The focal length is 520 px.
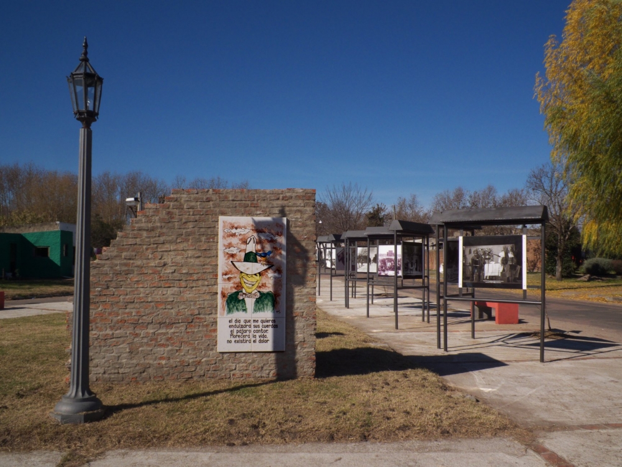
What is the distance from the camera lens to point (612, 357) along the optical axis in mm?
9922

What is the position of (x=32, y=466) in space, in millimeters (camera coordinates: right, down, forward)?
(-2412, 2019, 4547)

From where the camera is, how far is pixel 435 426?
18.6 ft

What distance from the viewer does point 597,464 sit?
4.77 metres

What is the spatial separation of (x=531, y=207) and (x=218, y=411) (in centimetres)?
660

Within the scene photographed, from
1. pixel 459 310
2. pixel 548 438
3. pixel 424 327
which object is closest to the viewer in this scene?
pixel 548 438

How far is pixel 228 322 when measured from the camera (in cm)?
717

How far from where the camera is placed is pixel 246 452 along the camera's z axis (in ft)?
16.2

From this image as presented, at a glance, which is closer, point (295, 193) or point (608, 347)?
point (295, 193)

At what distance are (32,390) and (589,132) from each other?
653 inches

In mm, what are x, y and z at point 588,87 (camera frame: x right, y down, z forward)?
(9347, -4909, 17656)

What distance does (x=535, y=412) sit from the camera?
6438 millimetres

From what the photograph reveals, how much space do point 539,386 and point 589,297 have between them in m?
19.1

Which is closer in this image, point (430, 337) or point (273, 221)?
point (273, 221)

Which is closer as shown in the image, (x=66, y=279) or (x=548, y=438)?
(x=548, y=438)

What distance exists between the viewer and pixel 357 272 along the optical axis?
20359mm

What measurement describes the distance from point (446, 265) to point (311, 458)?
20.1 ft

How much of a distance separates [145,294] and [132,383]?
1.19 meters

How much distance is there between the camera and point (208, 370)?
7164 mm

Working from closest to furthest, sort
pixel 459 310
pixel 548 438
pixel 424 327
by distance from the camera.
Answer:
pixel 548 438
pixel 424 327
pixel 459 310

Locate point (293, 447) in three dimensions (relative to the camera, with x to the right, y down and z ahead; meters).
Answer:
(-0.17, 2.07, 5.09)

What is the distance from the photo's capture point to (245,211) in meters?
7.31

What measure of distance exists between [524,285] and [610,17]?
519 inches
